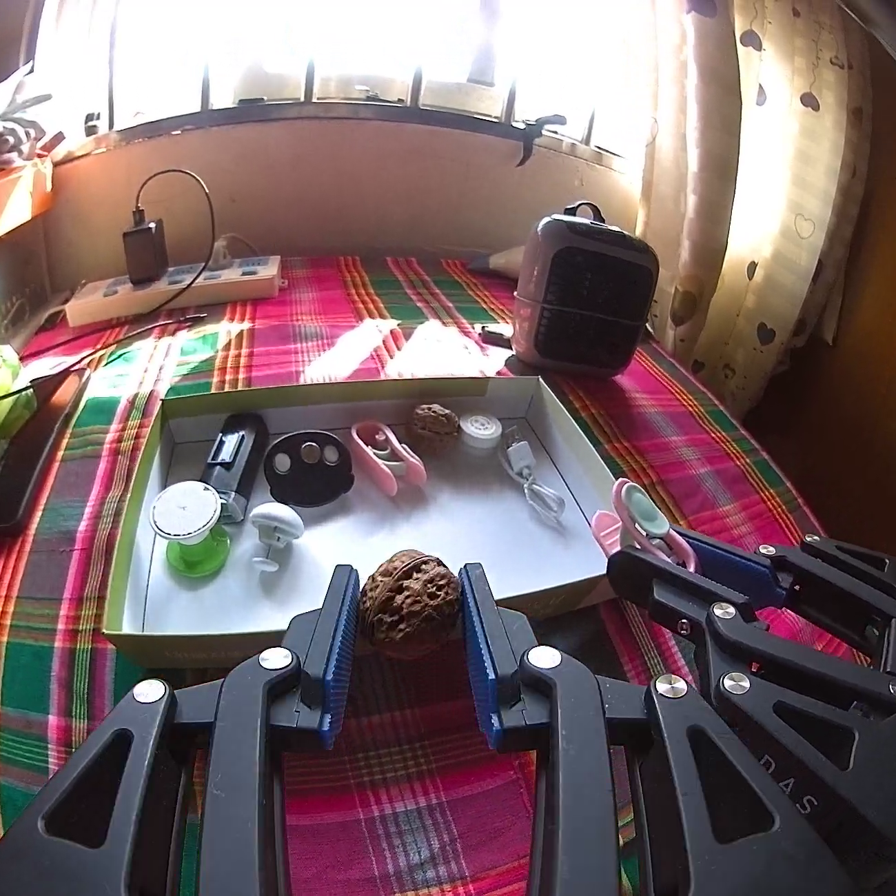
Between the white hook near (x=275, y=531) and the pink clip near (x=387, y=455), what's the distance?
A) 5 in B) 3 in C) 10 in
=> B)
camera to the white hook near (x=275, y=531) distance pls
A) 4 in B) 7 in
=> B)
Compare the white round cap near (x=480, y=431) with the green spool near (x=191, y=531): which one is closer to the camera?
A) the green spool B) the white round cap
=> A)
will need to grip the black disc near (x=308, y=469), how wide is it
A) 12 in B) 7 in C) 3 in D) 2 in
=> D)
Work out how far the white round cap near (x=480, y=431) is from the white cardboard tray near (x=573, y=442).
A) 3 in B) 2 in
=> B)
between the pink clip near (x=387, y=455) and the brown walnut near (x=409, y=597) which is further from camera
A) the brown walnut B) the pink clip
=> B)
